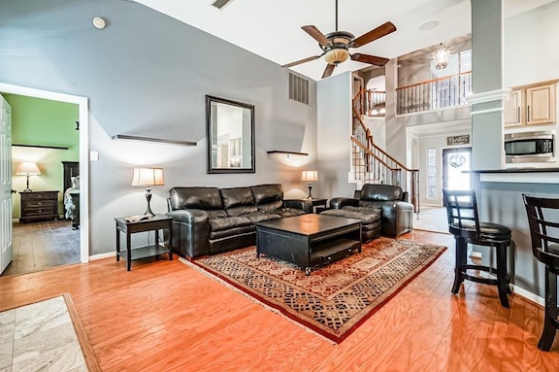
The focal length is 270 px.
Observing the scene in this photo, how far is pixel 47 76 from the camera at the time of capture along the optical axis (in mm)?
3184

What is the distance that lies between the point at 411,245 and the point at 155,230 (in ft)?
12.5

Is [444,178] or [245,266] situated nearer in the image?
[245,266]

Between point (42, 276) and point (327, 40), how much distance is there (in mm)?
4189

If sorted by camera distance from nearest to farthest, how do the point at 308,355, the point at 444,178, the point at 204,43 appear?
the point at 308,355, the point at 204,43, the point at 444,178

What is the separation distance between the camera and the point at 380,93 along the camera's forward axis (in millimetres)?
9408

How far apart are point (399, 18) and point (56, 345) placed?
5.49 m

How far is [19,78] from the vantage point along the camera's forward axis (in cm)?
301

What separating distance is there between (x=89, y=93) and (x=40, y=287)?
7.82ft

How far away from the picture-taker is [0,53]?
114 inches

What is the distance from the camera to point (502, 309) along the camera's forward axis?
230 cm

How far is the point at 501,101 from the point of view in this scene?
2926mm

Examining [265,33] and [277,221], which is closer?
[277,221]

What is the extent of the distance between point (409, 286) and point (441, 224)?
3.78 metres

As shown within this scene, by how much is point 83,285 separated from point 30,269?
1079 mm

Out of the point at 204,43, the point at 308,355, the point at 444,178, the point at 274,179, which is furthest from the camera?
the point at 444,178

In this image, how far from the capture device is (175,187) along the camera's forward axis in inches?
164

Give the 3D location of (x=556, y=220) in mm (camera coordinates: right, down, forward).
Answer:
(2208, 278, 2194)

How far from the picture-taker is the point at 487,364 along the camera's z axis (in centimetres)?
164

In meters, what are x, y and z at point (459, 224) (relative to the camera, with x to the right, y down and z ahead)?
(1.65, 0.36, 2.51)

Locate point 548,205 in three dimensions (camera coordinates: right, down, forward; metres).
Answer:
(1.65, 0.12, 1.69)

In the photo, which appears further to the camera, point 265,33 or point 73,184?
point 73,184

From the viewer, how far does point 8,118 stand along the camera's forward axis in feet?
11.2
